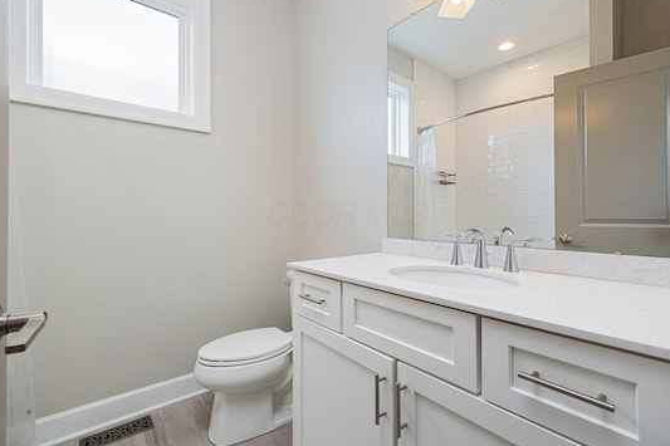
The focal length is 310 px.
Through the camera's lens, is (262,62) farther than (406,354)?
Yes

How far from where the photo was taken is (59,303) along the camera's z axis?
1.49 metres

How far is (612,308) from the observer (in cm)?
60

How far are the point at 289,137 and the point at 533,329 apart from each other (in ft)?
6.44

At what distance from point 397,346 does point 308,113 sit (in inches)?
65.3

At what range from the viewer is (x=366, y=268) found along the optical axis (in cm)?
111

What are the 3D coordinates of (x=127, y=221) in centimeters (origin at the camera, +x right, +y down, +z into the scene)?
(-108, -1, 165)

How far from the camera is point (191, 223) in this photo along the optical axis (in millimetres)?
1828

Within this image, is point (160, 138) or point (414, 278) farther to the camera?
point (160, 138)

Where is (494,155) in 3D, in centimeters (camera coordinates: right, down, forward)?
(61, -26, 114)

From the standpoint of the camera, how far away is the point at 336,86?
179 cm

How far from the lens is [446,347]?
70cm

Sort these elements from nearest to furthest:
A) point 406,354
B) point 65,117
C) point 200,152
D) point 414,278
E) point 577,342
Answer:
1. point 577,342
2. point 406,354
3. point 414,278
4. point 65,117
5. point 200,152

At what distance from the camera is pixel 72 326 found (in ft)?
5.01

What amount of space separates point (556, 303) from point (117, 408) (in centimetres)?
200

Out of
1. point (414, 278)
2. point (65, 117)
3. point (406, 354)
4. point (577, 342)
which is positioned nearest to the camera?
point (577, 342)

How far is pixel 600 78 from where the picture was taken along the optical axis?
2.84 ft

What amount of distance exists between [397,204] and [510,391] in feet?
3.27

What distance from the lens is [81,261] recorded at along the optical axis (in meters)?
1.54

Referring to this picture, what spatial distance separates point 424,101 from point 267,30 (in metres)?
1.34

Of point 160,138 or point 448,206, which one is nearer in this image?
point 448,206

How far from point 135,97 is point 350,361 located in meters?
1.78

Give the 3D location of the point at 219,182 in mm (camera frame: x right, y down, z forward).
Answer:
(-705, -253, 1909)
